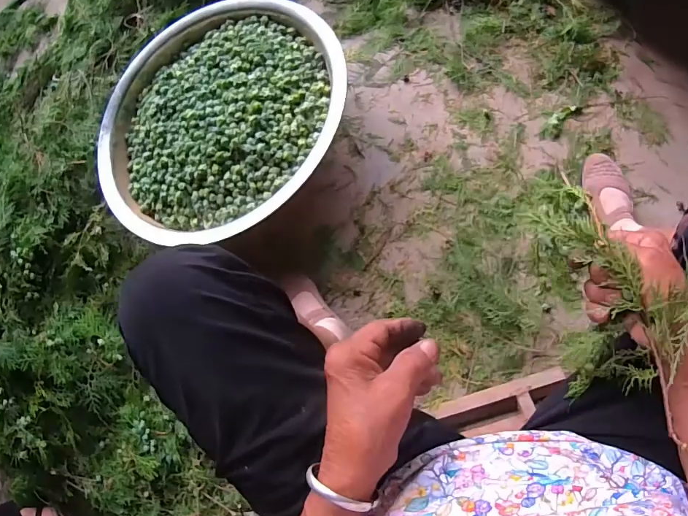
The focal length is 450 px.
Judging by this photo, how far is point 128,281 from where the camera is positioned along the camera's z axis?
347 millimetres

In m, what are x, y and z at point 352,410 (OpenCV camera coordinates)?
(0.003, 0.098, 0.280)

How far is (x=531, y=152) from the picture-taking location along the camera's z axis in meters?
0.726

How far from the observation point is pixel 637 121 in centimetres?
69.6

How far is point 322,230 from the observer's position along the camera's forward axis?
792 millimetres

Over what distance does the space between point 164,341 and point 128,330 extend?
1.70 inches

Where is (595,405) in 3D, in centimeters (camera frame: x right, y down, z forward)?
(22.8, 13.7, 35.1)

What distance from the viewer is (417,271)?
0.730 meters

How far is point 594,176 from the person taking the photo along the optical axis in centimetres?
65.5

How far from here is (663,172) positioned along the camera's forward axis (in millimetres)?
678

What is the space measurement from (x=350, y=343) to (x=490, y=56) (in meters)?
0.689

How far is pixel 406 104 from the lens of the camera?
781 mm

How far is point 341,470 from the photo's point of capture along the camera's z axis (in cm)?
27.4

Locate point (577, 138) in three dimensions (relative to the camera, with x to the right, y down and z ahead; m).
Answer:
(0.413, -0.224, 0.715)
